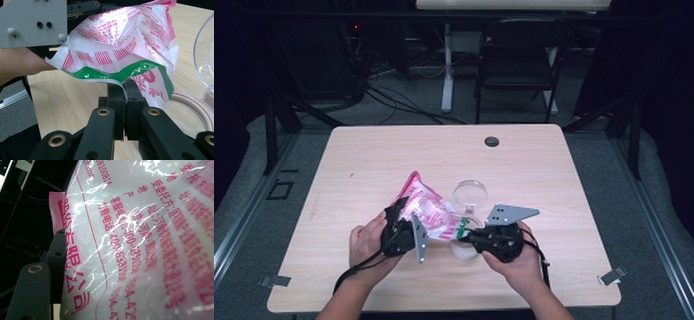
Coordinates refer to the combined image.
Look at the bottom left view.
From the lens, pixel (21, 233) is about 1.732 metres away.
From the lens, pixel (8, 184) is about 1.602 metres away.
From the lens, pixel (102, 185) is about 0.095 metres away.
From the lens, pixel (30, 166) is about 1.236 metres away.
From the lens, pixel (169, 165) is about 0.084 metres away.
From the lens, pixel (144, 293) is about 0.062 metres away.
